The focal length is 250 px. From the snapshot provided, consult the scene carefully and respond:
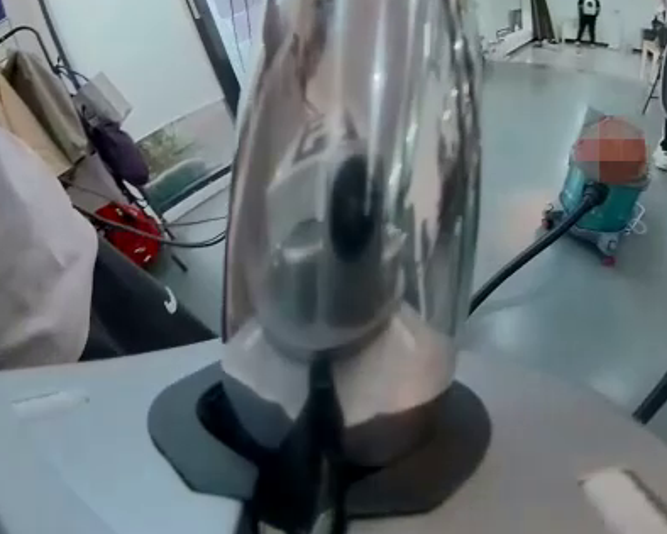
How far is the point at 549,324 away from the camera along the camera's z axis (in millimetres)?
712

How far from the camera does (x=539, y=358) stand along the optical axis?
26.46 inches

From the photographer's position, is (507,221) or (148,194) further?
(148,194)

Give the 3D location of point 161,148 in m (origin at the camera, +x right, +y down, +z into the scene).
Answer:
(-1.253, -0.792, 1.498)

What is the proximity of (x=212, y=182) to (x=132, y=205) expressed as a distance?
789 mm

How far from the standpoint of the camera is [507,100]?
67.72 inches

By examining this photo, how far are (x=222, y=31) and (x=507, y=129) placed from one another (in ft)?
7.179

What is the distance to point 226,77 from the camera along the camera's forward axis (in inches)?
56.67

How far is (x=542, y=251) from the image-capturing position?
2.813 ft

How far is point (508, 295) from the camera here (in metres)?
0.818

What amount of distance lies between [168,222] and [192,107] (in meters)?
0.883

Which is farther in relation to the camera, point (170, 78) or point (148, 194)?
point (148, 194)

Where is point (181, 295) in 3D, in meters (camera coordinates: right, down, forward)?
(-0.775, 0.177, 1.243)

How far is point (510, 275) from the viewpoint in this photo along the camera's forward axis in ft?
2.789

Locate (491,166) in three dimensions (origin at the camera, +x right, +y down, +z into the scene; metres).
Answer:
(0.905, -0.521, 1.241)

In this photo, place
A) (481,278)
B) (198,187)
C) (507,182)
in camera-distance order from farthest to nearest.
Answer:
(198,187) → (507,182) → (481,278)

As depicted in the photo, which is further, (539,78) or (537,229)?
(539,78)

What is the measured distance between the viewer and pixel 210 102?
1.514 meters

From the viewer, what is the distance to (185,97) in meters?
1.385

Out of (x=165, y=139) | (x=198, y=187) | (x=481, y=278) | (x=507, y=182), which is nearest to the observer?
(x=481, y=278)

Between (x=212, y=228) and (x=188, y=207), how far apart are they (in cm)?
43.9

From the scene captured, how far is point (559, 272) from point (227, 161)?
7.212 ft

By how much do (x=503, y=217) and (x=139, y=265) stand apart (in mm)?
1804
